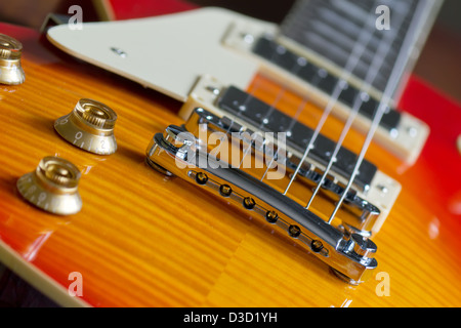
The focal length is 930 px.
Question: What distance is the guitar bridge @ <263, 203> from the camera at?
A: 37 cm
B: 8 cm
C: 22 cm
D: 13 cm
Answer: A

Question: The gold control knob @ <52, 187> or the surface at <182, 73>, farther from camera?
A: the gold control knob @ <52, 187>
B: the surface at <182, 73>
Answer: B

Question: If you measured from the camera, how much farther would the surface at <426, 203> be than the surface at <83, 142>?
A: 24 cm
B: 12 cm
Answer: B

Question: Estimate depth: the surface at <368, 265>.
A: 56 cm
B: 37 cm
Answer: B

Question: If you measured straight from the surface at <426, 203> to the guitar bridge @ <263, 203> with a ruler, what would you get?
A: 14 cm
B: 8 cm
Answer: A

